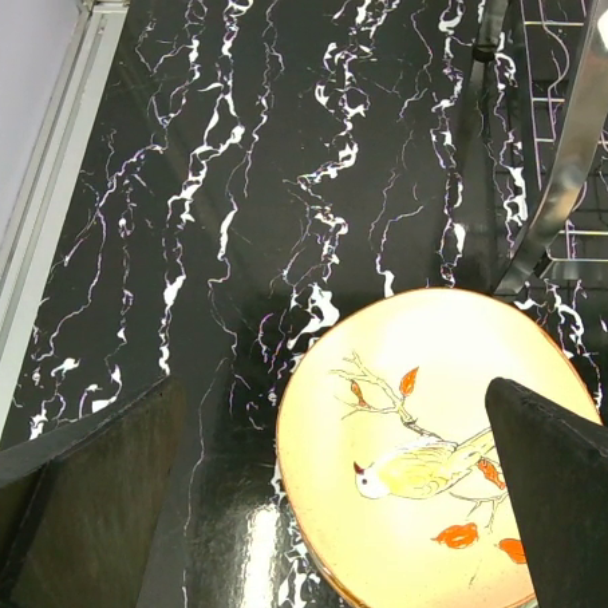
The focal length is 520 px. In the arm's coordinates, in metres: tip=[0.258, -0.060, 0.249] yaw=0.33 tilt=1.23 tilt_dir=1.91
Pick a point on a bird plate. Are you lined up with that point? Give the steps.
Bird plate: at (393, 478)
Spot straight below the gripper: (354, 467)
Offset right in the image ~ 0.024 m
Offset up in the image ~ -0.006 m
Image right, in the arm's axes = (cos(yaw), sin(yaw)) = (cos(0.33), sin(0.33)) = (0.946, 0.324)
Image up, in the arm's axes = (-sin(yaw), cos(yaw)) = (-0.324, 0.946)
Move = offset right * image right + offset up * image up = 0.024 * (0.946, 0.324) + (-0.006) * (-0.324, 0.946) = (0.025, 0.002) m
Target = tip + move = (0.258, -0.060) + (0.025, 0.002) = (0.283, -0.058) m
Length of the move = sqrt(0.025**2 + 0.002**2) = 0.025 m
Lined up (within 0.02 m)? 0.025 >= 0.02, so no
